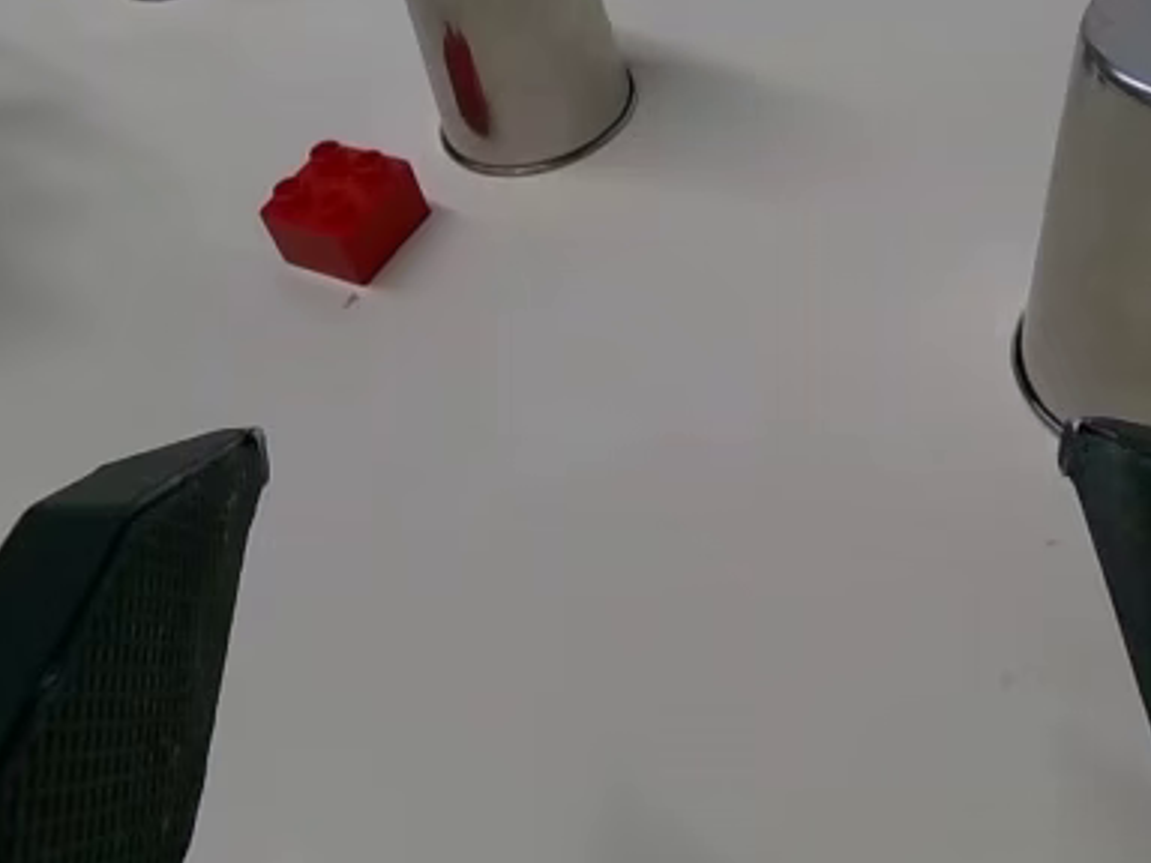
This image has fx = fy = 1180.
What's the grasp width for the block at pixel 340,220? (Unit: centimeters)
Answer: Probably around 4.0 centimeters.
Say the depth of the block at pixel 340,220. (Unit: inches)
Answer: Around 11.7 inches.
